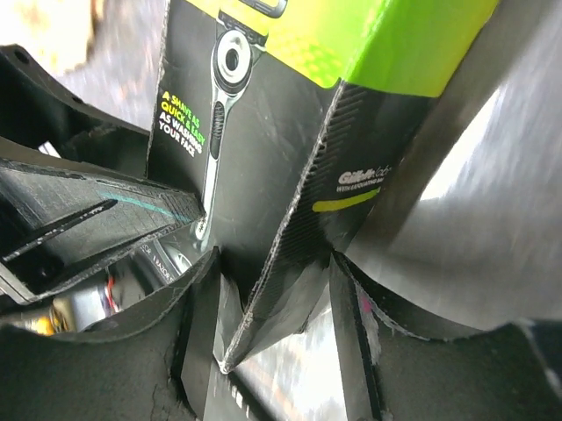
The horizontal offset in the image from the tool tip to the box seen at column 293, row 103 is 0.6 centimeters right.
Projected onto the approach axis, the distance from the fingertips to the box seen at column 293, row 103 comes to 0.6 centimeters.
